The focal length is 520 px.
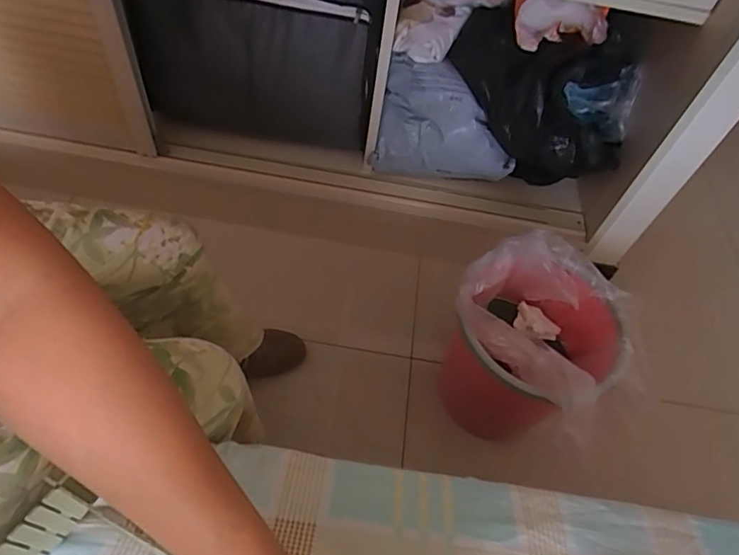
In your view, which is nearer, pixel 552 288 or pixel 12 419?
pixel 12 419

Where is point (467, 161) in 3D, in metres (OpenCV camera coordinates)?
(0.203, -0.241, 1.061)

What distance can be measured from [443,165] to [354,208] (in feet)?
0.671

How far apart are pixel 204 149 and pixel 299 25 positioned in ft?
1.036

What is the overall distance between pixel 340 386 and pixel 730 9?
2.923ft

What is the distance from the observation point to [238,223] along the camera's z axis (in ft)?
3.809

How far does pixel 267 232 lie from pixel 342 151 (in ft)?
0.830

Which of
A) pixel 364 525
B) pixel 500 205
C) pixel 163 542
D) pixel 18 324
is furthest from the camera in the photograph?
pixel 500 205

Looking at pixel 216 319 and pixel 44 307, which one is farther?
pixel 216 319

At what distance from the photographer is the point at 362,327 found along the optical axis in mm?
1439

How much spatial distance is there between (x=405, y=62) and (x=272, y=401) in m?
0.724

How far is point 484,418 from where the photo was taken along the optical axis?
977mm

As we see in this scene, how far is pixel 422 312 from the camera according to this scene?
1357 mm

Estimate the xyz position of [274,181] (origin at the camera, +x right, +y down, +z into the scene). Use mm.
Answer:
(-196, -198, 1059)

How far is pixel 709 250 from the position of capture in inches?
57.48

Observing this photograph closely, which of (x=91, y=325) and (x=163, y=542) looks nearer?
(x=91, y=325)

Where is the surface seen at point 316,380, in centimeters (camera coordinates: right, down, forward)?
(-10.5, 20.4, 104.2)

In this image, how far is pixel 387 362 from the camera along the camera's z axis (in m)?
1.026

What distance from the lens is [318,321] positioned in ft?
4.733

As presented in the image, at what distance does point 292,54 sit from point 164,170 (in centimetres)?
36.3

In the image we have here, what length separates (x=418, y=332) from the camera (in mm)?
1449

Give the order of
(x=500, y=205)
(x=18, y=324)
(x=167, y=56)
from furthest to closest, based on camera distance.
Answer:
(x=500, y=205)
(x=167, y=56)
(x=18, y=324)

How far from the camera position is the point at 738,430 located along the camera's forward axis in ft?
3.348
